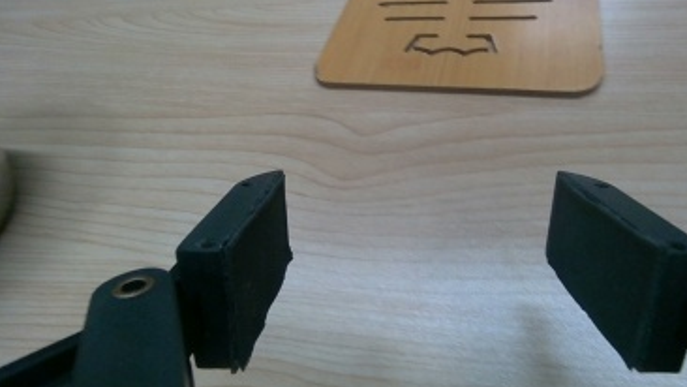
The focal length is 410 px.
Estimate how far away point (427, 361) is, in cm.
12.8
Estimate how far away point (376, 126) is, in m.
0.190
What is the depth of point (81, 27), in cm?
31.3
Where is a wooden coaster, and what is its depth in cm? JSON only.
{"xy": [472, 19], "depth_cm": 21.9}
